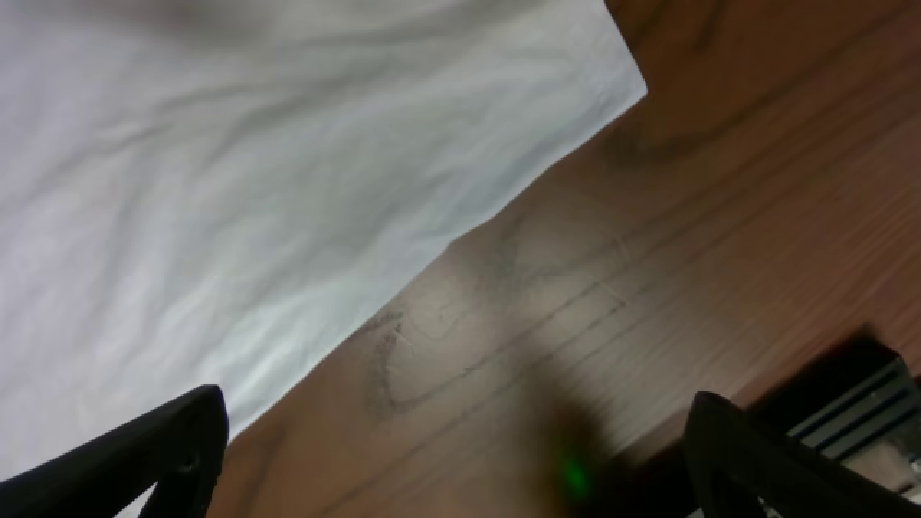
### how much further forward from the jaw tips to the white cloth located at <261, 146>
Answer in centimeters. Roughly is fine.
11

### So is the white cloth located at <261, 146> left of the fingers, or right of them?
left

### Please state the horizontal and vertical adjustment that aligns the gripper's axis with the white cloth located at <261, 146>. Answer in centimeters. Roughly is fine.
left 8 / up 4

